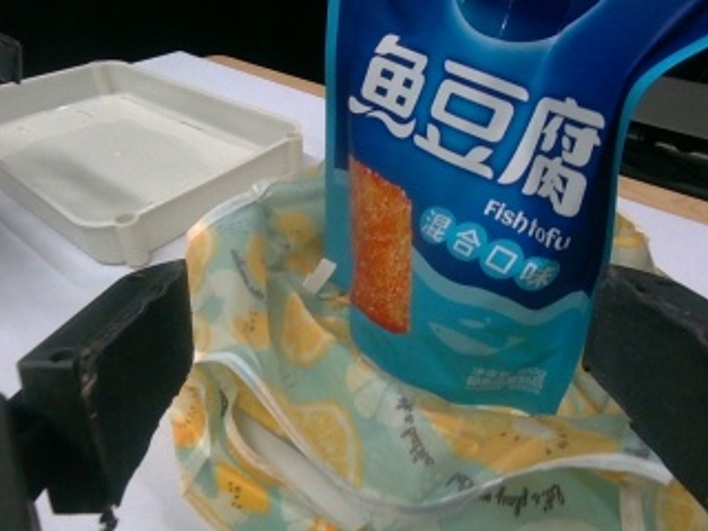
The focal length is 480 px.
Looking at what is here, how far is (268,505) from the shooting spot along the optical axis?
20.3 cm

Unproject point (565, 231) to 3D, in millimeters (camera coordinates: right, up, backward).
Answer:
(73, 12, -168)

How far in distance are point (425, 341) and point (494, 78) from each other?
0.120m

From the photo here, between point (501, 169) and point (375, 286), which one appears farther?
point (375, 286)

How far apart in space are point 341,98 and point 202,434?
0.174 meters

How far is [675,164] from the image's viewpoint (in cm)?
186.0

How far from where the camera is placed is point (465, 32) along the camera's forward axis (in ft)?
0.600

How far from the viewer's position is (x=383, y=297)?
241mm

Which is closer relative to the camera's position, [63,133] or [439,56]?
[439,56]

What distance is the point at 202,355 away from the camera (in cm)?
18.4

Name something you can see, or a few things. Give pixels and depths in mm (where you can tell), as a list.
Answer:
- bag [315, 432]
- packet [492, 200]: 189 mm

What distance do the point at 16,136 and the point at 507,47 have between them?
0.504 metres

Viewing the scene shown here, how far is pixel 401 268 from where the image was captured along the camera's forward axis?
0.735 ft

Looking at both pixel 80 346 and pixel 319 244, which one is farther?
pixel 319 244

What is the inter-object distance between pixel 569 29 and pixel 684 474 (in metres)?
0.143

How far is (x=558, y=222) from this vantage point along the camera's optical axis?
169mm

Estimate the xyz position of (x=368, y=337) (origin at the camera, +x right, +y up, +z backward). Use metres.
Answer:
(0.008, -0.040, -0.264)

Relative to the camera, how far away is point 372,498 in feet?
0.468
